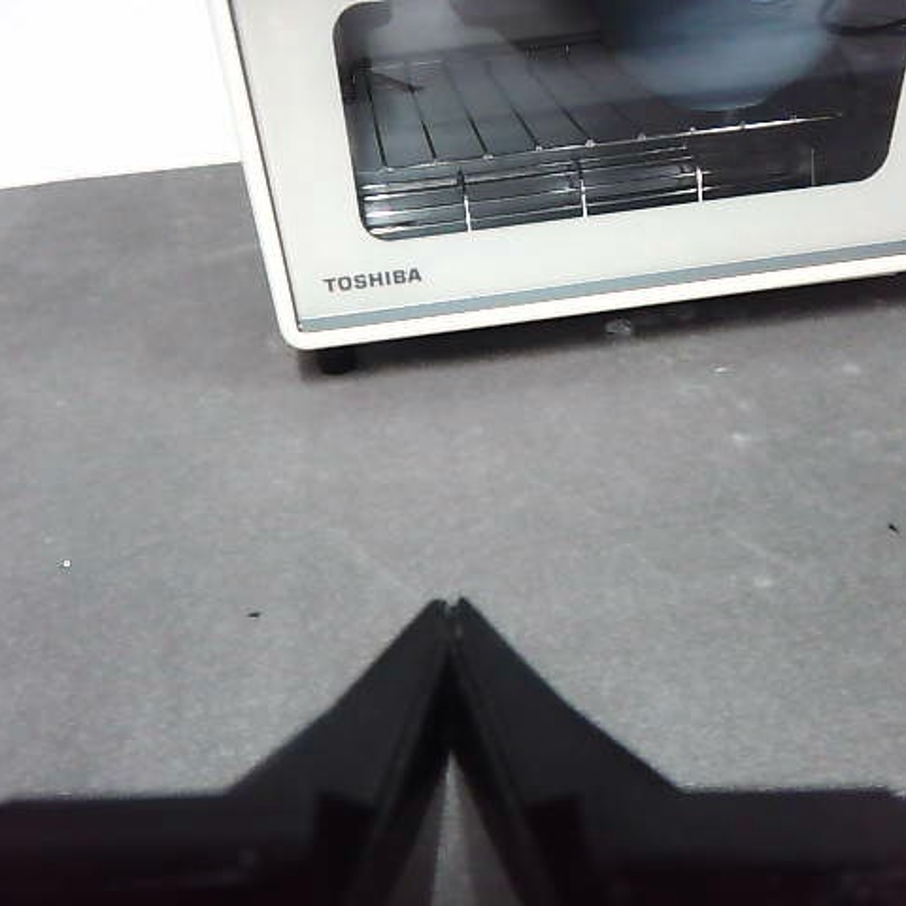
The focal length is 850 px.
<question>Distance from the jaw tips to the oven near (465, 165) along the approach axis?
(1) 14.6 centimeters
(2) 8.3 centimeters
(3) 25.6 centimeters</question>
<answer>(3) 25.6 centimeters</answer>
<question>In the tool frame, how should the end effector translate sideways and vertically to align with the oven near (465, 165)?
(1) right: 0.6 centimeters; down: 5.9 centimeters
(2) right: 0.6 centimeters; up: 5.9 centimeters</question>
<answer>(2) right: 0.6 centimeters; up: 5.9 centimeters</answer>
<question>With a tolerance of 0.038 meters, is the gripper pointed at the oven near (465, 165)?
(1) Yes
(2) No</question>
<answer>(2) No</answer>
